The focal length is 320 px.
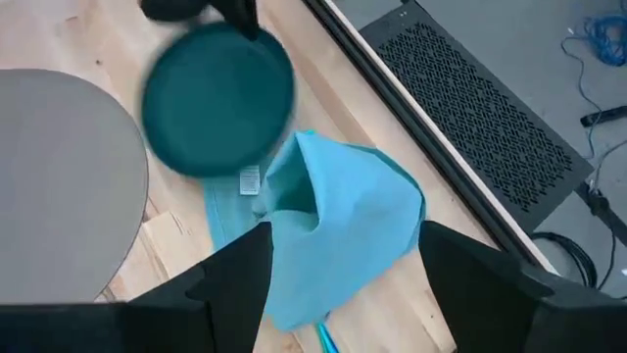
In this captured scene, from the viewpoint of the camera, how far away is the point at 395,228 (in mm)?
336

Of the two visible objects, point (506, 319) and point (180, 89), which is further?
point (180, 89)

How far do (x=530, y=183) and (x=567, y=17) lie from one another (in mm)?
1559

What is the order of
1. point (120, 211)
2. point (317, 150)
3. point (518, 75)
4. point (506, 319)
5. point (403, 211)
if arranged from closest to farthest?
point (506, 319) → point (317, 150) → point (403, 211) → point (120, 211) → point (518, 75)

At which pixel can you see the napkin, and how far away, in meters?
[342, 212], 0.238 meters

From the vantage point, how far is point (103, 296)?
0.358 m

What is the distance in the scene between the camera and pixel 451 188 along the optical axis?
0.428m

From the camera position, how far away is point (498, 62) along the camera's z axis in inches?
59.80

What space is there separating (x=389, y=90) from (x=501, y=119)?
16.22 inches

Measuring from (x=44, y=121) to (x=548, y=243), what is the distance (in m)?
1.544

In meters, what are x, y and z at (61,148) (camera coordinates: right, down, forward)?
(-0.333, -0.040, 0.411)

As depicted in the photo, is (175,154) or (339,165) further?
(175,154)

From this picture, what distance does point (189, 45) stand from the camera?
1.328 feet

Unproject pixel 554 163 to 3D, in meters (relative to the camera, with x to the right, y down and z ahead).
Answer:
(0.525, -0.035, 0.693)

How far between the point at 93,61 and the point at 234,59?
0.731ft

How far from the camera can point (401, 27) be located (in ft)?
2.602

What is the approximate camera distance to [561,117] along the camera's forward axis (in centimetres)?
143.8

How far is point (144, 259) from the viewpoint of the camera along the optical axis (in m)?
0.374
